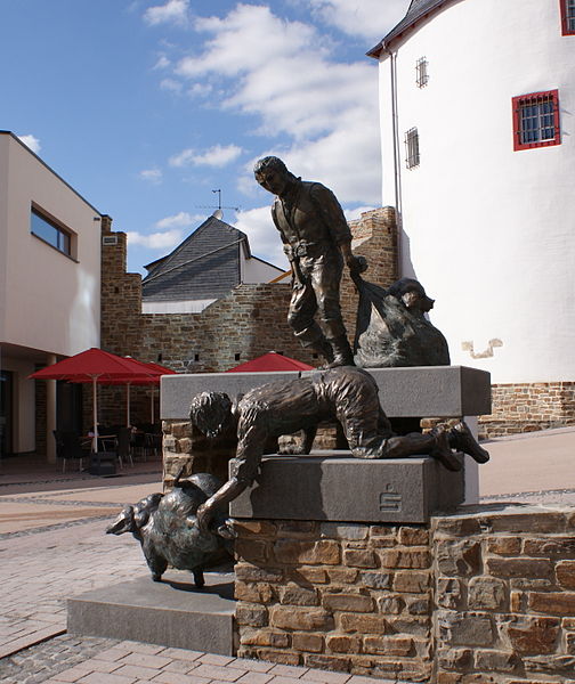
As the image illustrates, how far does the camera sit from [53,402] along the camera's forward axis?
19094mm

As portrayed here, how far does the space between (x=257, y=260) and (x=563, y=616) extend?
34.0 m

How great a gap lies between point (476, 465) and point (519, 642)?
115 inches

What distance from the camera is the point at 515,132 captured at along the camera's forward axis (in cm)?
2134

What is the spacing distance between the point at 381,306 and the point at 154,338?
18617 millimetres

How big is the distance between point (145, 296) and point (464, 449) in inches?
1124

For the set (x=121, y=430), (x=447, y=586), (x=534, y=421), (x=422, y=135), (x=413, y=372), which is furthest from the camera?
(x=422, y=135)

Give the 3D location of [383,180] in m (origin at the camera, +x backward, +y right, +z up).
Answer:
(-25.50, 3.13, 5.24)

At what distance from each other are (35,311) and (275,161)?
13.9 meters

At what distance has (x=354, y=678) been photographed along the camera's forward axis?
3830 mm

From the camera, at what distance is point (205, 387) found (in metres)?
5.51

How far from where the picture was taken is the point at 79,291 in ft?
71.4

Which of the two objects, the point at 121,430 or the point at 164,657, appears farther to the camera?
the point at 121,430

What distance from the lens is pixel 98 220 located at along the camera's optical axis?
2369 centimetres

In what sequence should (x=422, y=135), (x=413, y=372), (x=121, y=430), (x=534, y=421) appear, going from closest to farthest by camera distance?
(x=413, y=372), (x=121, y=430), (x=534, y=421), (x=422, y=135)

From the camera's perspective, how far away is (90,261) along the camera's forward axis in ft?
76.0

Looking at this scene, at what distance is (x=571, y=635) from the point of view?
11.3 feet

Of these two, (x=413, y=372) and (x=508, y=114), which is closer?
(x=413, y=372)

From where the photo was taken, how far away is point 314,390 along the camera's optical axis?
4379 millimetres

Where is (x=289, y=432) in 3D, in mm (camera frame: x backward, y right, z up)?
(-4402, 10, -508)

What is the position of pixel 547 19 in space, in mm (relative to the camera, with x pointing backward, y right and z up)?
(-20922, 6914, 8585)

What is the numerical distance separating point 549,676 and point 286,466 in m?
1.58

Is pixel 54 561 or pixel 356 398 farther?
pixel 54 561
